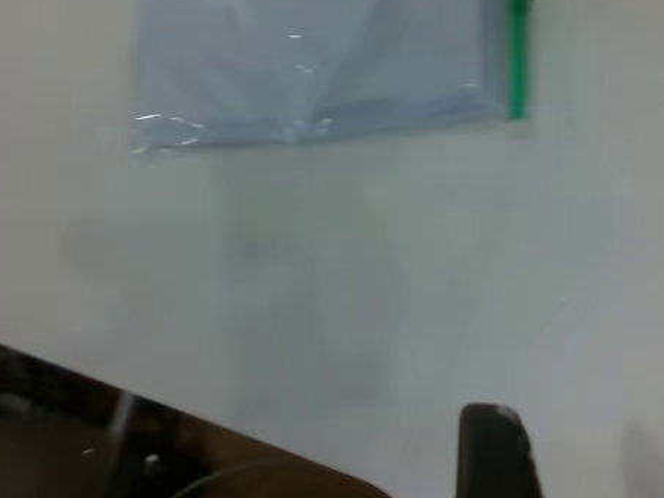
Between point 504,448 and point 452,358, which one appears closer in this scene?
point 504,448

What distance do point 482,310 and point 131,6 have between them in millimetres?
288

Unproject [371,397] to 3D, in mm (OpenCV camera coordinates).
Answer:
(20, 76, 461)

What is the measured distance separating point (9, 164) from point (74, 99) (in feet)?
0.190

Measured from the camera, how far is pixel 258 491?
47.5 centimetres

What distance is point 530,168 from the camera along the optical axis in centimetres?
45.2

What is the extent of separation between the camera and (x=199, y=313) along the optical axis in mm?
503

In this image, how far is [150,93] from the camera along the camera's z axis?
1.764ft

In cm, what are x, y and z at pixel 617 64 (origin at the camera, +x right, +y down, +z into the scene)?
(14.2, -9.2, 44.7)

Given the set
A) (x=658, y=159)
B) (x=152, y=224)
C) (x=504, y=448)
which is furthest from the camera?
(x=152, y=224)

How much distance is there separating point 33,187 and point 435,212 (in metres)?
0.254

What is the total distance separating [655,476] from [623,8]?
22.8 cm

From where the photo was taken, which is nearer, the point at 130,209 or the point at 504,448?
the point at 504,448

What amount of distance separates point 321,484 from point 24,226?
0.243m

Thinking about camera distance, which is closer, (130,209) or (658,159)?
(658,159)

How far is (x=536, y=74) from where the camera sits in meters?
0.459

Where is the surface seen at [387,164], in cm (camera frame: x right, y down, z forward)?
(3.0, -4.6, 47.9)

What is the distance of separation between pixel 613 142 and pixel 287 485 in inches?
9.45

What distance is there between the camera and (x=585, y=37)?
455 mm

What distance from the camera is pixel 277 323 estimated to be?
0.486 metres

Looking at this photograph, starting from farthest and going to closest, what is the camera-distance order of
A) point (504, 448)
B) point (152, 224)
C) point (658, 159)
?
1. point (152, 224)
2. point (658, 159)
3. point (504, 448)

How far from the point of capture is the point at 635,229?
43.1 centimetres

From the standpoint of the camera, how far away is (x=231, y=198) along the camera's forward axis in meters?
0.509
